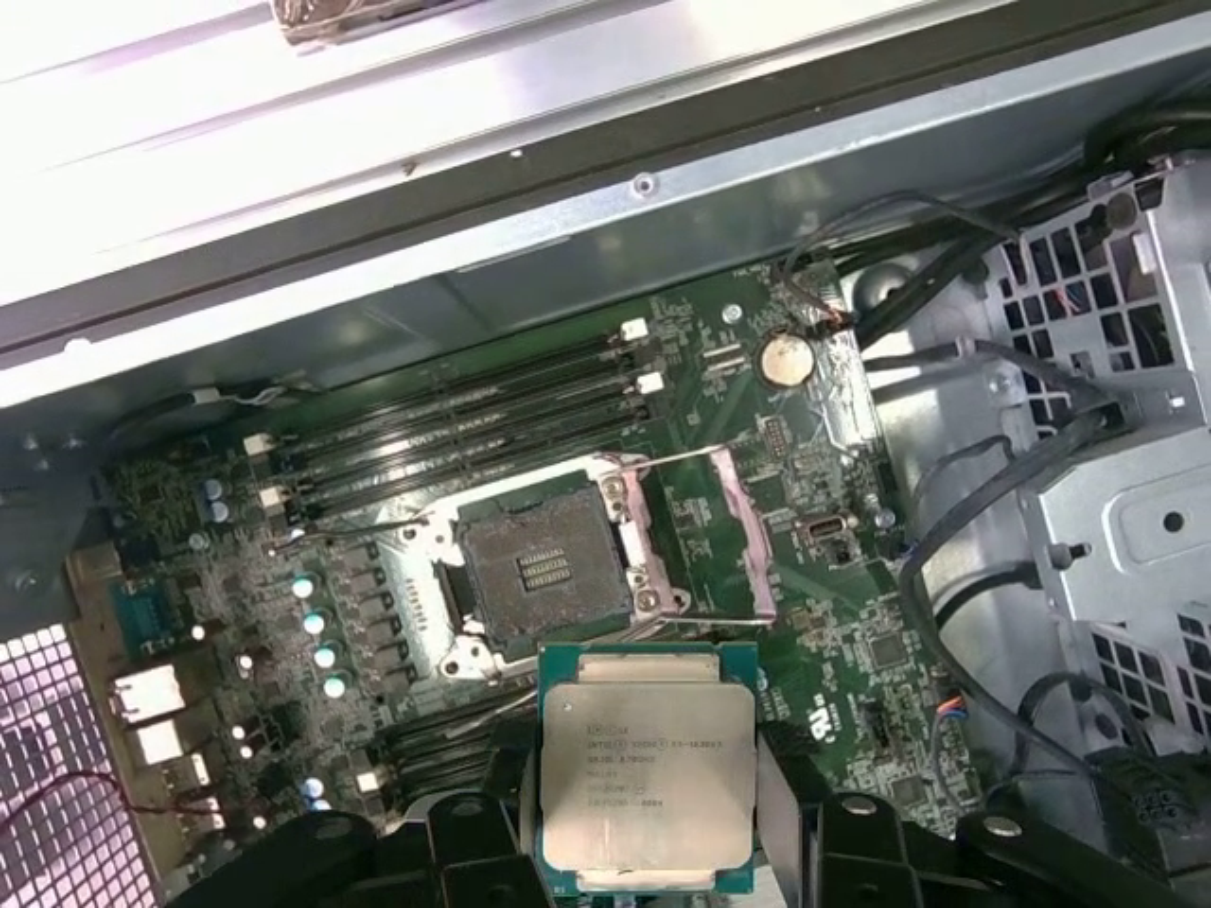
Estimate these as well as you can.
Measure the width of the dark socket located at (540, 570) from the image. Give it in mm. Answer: 59 mm
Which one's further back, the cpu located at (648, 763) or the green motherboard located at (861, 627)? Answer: The green motherboard
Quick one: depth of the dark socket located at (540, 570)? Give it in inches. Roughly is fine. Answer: 12 in
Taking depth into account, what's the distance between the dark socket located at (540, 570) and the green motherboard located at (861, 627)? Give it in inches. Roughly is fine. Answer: 5 in
